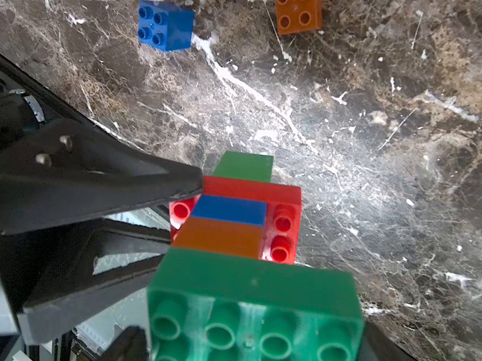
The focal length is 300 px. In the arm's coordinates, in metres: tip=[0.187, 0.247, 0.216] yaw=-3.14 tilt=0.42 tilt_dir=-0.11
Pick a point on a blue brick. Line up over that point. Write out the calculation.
Blue brick: pixel (164, 26)
Spot straight below the gripper: (252, 340)
Error right in the picture ≈ -0.159 m
Error up in the picture ≈ 0.086 m
Picture right, in the arm's axes = (cos(yaw), sin(yaw)) = (cos(-3.14), sin(-3.14)) = (-1.000, -0.002)
Picture up, in the arm's axes = (-sin(yaw), cos(yaw)) = (0.002, -1.000)
Move = error right × picture right + error up × picture up = -0.159 × (-1.000, -0.002) + 0.086 × (0.002, -1.000) = (0.159, -0.086) m
Target = tip + move = (0.187, 0.247) + (0.159, -0.086) = (0.346, 0.161) m
Length of the move = √(0.159² + (-0.086)²) = 0.181 m
Lined up already (within 0.02 m)? 0.181 ≥ 0.02, so no
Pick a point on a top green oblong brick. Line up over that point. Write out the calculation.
Top green oblong brick: pixel (253, 311)
Spot straight below the gripper: (252, 340)
Error right in the picture ≈ 0.001 m
Error up in the picture ≈ 0.016 m
Picture right, in the arm's axes = (cos(yaw), sin(yaw)) = (cos(-3.14), sin(-3.14)) = (-1.000, -0.002)
Picture up, in the arm's axes = (-sin(yaw), cos(yaw)) = (0.002, -1.000)
Move = error right × picture right + error up × picture up = 0.001 × (-1.000, -0.002) + 0.016 × (0.002, -1.000) = (-0.001, -0.016) m
Target = tip + move = (0.187, 0.247) + (-0.001, -0.016) = (0.186, 0.231) m
Length of the move = √((-0.001)² + (-0.016)²) = 0.016 m
Lined up already (within 0.02 m)? 0.016 < 0.02, so yes
